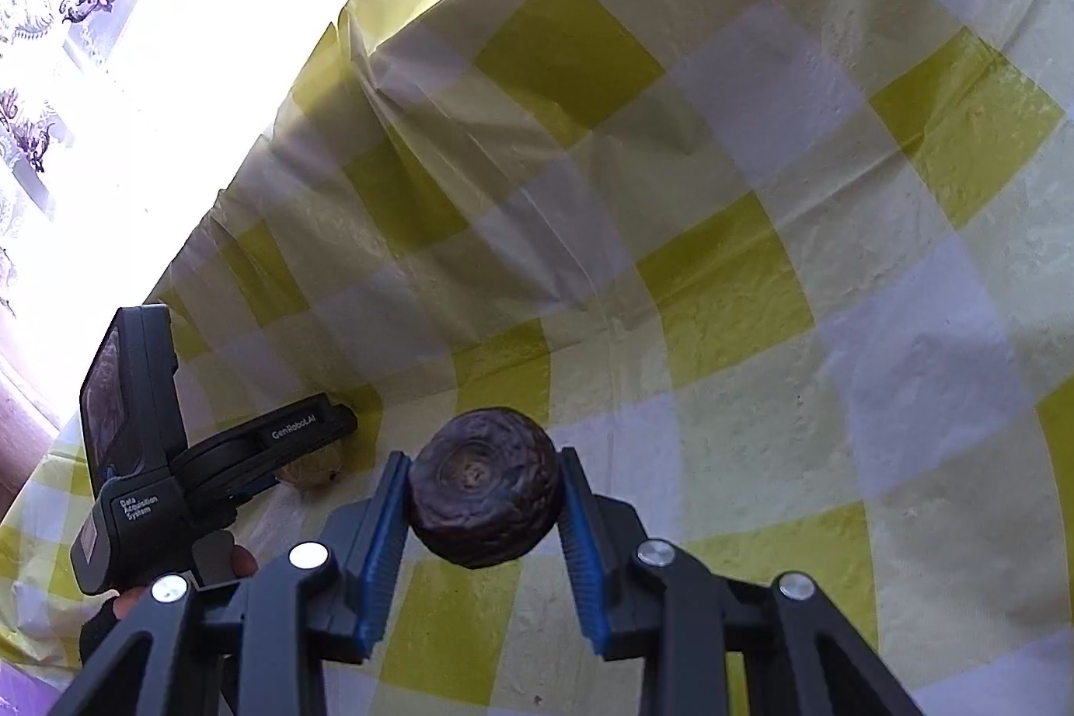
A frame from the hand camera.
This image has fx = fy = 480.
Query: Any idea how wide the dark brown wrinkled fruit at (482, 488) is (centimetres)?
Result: 3.8 cm
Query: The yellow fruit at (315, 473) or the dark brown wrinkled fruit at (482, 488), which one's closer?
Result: The dark brown wrinkled fruit
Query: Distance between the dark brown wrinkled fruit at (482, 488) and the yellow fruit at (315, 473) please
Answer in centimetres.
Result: 21.0 cm
